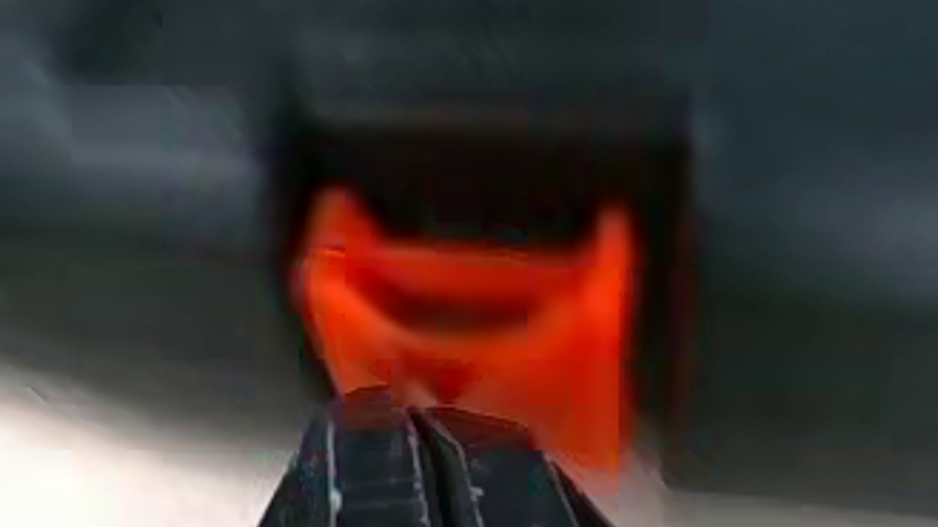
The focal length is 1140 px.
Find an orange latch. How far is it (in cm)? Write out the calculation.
Pixel: (494, 331)
Edge pixels: (306, 319), (627, 339)
Size in the image = sqrt((627 - 306)^2 + (339 - 319)^2) = 322 px
True size: about 2.9 cm
Distance = focal length * true size / size in the image = 1140 * 2.9 / 322 = 10.3 cm
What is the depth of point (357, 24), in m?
0.102
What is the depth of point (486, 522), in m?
0.083
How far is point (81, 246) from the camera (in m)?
0.107
